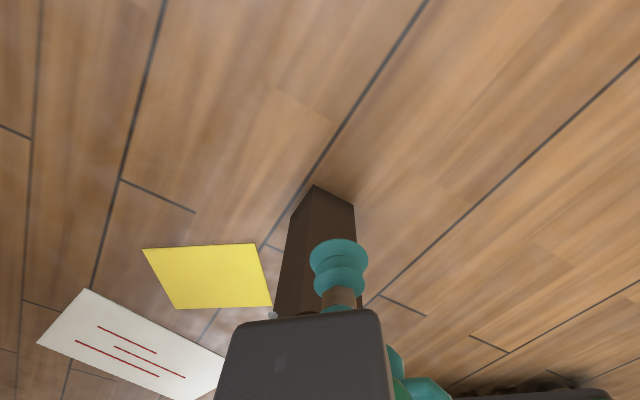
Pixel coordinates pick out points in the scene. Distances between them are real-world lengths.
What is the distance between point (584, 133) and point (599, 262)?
0.220 metres

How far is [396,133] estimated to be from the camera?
34.5cm

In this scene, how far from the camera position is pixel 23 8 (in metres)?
0.290

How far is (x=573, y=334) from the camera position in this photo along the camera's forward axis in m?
0.537

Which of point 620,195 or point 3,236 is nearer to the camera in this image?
point 620,195

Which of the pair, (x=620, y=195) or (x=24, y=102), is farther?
(x=620, y=195)

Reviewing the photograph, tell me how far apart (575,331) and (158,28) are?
29.21 inches

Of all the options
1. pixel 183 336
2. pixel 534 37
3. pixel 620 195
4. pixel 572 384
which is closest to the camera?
pixel 534 37

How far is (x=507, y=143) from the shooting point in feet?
1.139

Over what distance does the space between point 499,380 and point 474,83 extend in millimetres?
613

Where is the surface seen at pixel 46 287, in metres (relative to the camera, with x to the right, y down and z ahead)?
(-0.453, 0.145, 0.518)

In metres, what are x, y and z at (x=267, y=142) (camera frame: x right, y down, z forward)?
(-0.060, -0.066, 0.357)

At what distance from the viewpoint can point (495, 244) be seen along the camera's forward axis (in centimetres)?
43.0

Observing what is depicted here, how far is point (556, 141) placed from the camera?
34.4cm

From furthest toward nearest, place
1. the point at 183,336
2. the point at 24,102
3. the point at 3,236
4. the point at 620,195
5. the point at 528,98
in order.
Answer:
1. the point at 183,336
2. the point at 3,236
3. the point at 620,195
4. the point at 24,102
5. the point at 528,98

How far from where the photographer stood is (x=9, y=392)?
74.4cm

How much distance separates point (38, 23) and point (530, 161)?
527 millimetres

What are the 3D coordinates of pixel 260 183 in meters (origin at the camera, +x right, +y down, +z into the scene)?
(-0.074, -0.021, 0.388)

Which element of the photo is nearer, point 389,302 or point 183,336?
point 389,302

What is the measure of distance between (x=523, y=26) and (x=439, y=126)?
0.110 m

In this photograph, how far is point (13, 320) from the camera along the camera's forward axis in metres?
0.575

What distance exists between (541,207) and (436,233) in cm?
13.0

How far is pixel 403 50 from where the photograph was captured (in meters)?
0.298
